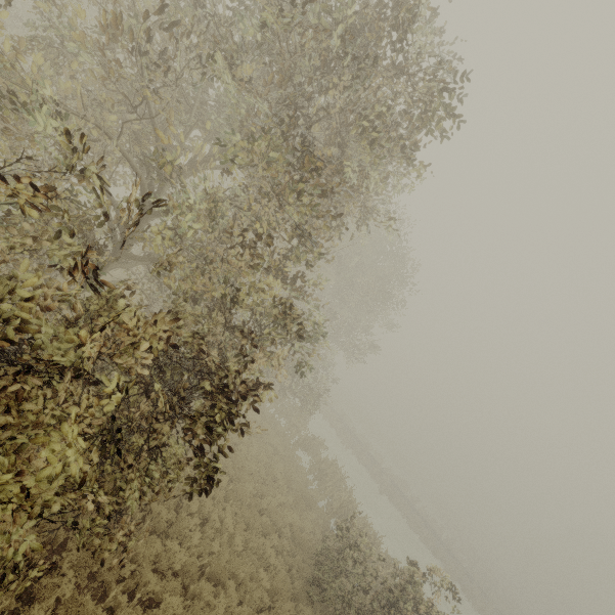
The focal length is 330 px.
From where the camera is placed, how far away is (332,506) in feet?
60.5

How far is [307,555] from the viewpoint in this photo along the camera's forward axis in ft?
43.1

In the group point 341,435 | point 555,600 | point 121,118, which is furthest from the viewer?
point 555,600

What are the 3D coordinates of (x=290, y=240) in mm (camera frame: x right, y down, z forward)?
(-348, -1331, 6517)

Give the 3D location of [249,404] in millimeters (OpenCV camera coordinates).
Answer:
(-826, 1373, 4640)

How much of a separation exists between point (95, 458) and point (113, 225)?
7.29m

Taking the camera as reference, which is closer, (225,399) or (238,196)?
(225,399)

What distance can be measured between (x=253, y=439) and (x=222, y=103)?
15.1m

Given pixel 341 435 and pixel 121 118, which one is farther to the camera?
pixel 341 435

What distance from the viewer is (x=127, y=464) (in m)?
4.77

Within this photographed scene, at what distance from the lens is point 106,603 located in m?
6.46

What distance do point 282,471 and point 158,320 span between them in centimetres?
1565

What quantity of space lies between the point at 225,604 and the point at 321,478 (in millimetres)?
13507

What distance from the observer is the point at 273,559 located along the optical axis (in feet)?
35.6

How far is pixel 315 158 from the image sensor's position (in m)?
4.23

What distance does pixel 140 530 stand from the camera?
8301 mm

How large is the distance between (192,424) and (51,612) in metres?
5.34

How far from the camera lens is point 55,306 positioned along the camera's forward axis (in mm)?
3153

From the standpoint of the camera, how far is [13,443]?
280 centimetres

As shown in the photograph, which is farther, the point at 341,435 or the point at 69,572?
the point at 341,435

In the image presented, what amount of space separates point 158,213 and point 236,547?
1009 centimetres

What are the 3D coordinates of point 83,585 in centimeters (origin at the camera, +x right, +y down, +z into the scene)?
(-438, 544, 642)

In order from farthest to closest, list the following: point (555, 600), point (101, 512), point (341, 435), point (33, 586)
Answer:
1. point (555, 600)
2. point (341, 435)
3. point (33, 586)
4. point (101, 512)
